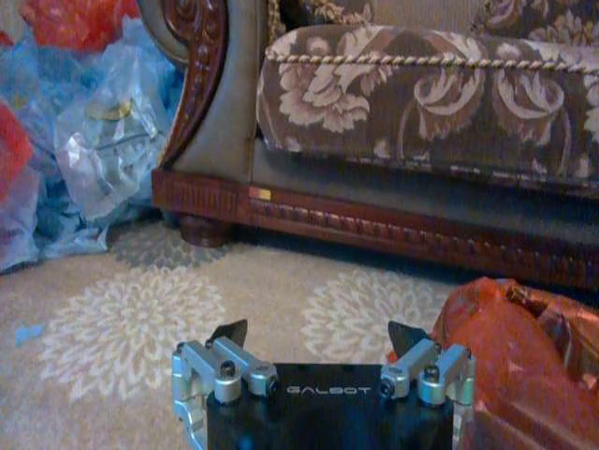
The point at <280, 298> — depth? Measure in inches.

Roughly 29 inches.

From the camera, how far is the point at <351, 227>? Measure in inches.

Roughly 31 inches.

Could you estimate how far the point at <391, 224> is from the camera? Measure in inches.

Roughly 30 inches.

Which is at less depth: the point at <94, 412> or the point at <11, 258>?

The point at <94, 412>.

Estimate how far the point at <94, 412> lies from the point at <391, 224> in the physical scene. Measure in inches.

Roughly 26 inches.

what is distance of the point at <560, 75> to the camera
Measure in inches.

Roughly 23 inches.

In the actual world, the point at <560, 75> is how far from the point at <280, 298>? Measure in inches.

Roughly 26 inches.

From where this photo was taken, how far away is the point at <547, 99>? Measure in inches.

Roughly 24 inches.

